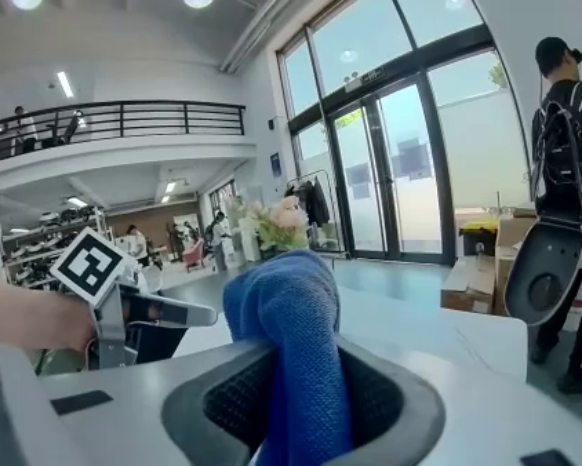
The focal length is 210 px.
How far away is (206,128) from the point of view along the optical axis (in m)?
4.041

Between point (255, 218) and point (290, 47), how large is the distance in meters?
4.681

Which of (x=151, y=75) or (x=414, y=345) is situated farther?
(x=151, y=75)

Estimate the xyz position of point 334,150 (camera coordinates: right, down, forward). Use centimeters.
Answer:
(68.3, -131.9, 315.5)

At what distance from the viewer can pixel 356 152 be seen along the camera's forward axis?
2.889m

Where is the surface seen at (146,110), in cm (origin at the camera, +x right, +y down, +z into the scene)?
(-283.2, -233.5, 330.4)

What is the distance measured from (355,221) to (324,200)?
58.5 cm

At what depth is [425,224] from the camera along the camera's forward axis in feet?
7.588

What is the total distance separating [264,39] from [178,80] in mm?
2005

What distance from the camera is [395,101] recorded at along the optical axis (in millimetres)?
2251

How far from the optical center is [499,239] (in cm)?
125.0

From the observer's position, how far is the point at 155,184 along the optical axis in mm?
5133

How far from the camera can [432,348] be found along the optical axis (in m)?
0.294

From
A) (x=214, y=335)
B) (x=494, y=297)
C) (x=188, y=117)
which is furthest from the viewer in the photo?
(x=188, y=117)

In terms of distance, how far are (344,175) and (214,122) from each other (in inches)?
121.55

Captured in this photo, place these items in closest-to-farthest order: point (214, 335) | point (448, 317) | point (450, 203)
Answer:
point (448, 317), point (214, 335), point (450, 203)

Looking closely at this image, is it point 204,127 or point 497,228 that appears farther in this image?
point 204,127

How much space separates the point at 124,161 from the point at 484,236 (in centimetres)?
508.8

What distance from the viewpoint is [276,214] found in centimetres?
53.6

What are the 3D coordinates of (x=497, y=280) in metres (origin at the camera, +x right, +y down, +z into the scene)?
(1.476, 0.353, 1.082)

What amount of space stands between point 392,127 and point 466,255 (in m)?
1.833

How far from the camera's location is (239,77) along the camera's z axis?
14.414ft

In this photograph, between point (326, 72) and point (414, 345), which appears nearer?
point (414, 345)
